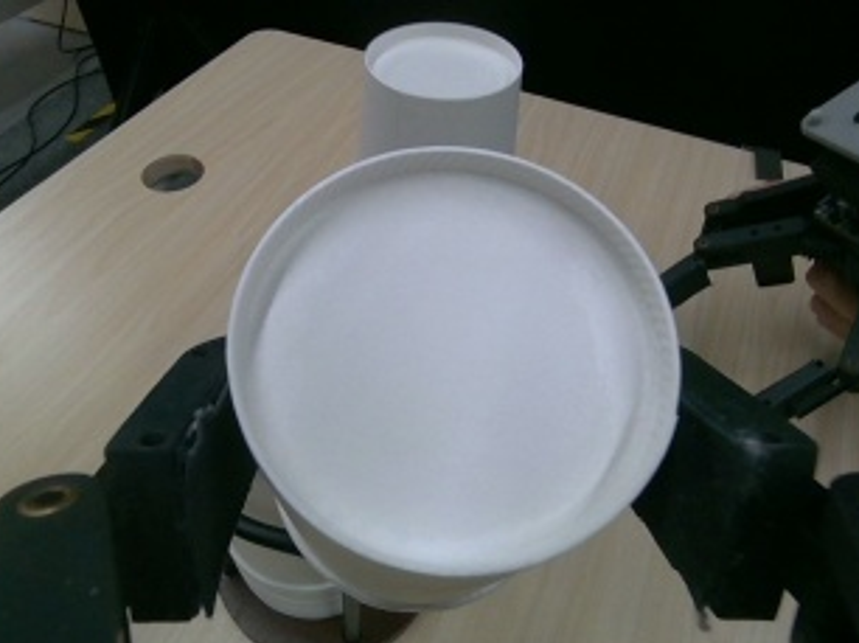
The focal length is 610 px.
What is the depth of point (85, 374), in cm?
36.1
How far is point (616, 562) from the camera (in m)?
0.30
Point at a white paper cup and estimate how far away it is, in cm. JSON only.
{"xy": [442, 65], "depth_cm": 20.6}
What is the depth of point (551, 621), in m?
0.28
